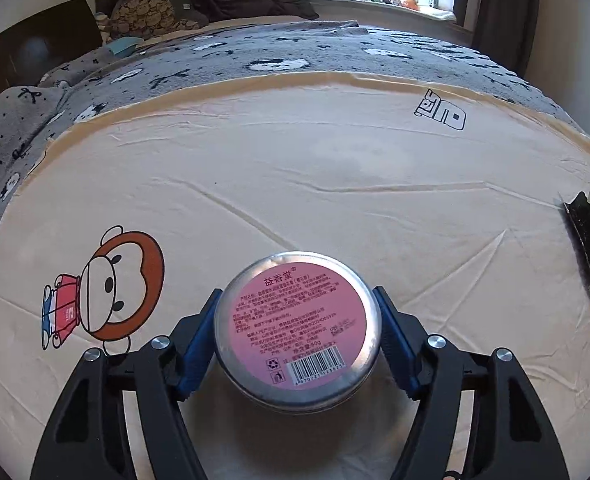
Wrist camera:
Say how much deeper point [114, 227] sits than the silver tin at pixel [298, 333]. (Unit: meters) About 0.067 m further away.
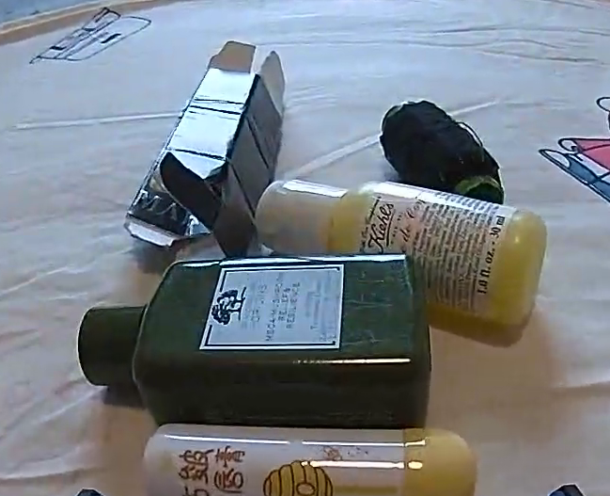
Say how much deeper point [511, 85] sits than the yellow-capped tube at pixel [311, 477]. (Unit: meters) About 0.171 m further away.
